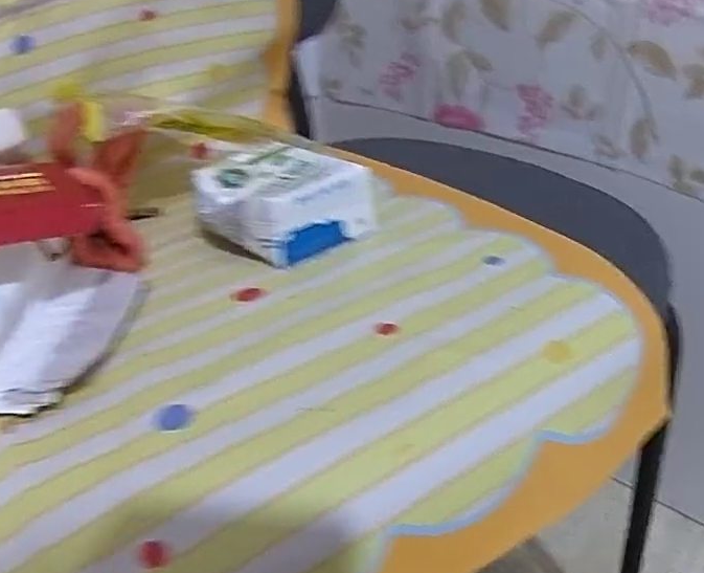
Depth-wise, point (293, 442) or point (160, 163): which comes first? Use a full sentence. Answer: In this photo, of point (293, 442) and point (160, 163), the one closer to the camera is point (293, 442).
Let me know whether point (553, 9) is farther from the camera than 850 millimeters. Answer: No
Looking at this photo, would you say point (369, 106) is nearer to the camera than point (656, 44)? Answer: No
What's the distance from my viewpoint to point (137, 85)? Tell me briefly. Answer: The distance between the lens and point (137, 85) is 478 millimeters.
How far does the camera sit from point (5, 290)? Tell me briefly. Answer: Point (5, 290) sits 278 millimeters from the camera.
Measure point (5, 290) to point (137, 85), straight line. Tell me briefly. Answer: The distance separating point (5, 290) and point (137, 85) is roughly 254 millimeters.
